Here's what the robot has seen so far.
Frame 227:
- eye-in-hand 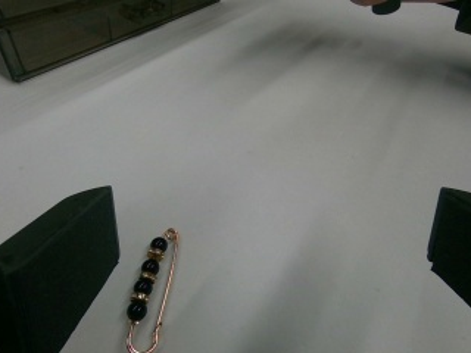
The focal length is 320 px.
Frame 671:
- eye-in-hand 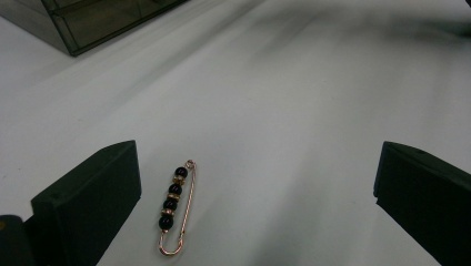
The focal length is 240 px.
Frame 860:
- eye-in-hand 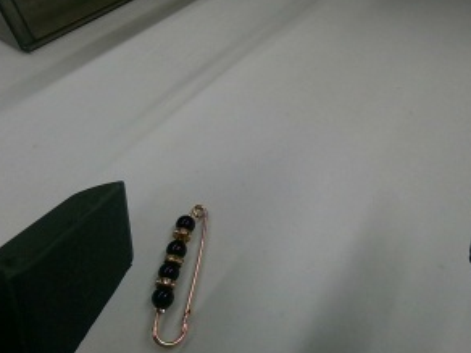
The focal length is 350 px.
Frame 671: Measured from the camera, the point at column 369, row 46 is 26.0 centimeters away.
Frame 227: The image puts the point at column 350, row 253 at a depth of 16.3 centimeters.
